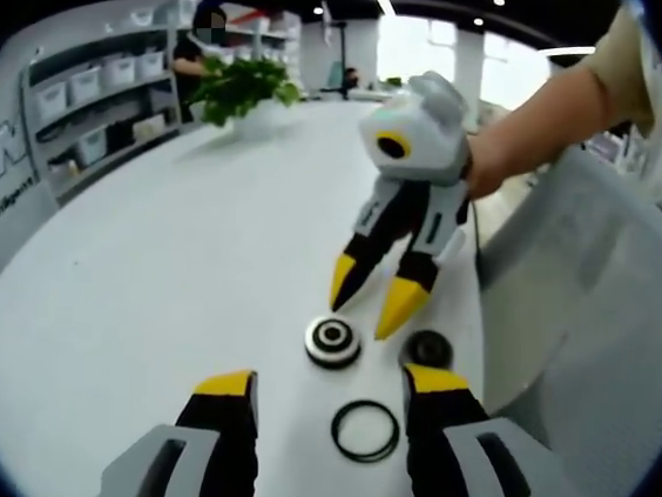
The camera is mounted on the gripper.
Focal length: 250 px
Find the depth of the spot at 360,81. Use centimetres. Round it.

388 centimetres

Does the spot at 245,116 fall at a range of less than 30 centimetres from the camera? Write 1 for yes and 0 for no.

0

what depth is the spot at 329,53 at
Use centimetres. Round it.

367 centimetres

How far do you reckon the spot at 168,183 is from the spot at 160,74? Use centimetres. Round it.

191 centimetres

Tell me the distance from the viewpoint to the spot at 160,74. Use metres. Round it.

1.35 metres

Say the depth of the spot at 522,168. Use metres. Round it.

0.20 metres

